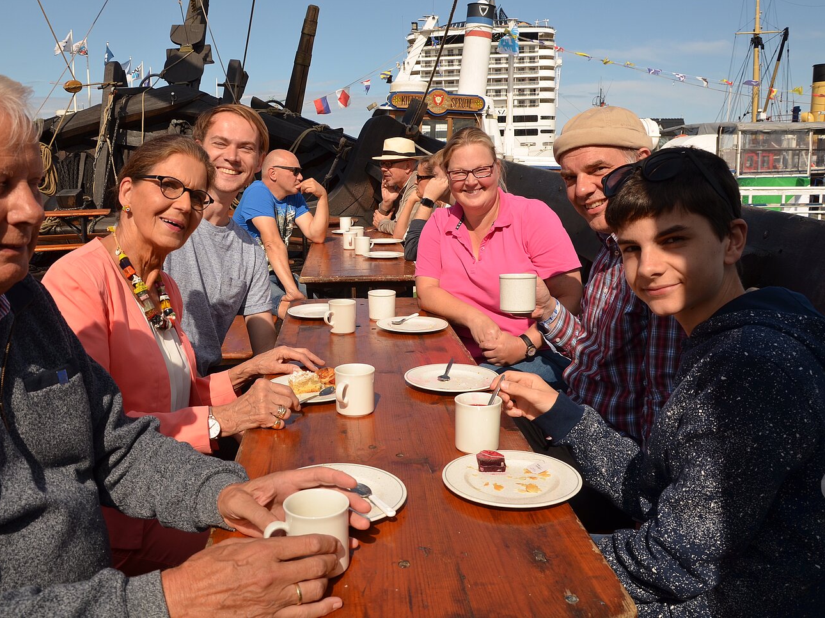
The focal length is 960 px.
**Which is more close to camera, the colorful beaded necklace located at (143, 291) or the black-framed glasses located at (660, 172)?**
black-framed glasses

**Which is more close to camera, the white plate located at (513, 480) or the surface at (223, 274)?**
white plate located at (513, 480)

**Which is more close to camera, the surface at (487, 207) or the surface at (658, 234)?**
surface at (658, 234)

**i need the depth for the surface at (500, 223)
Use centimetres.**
225

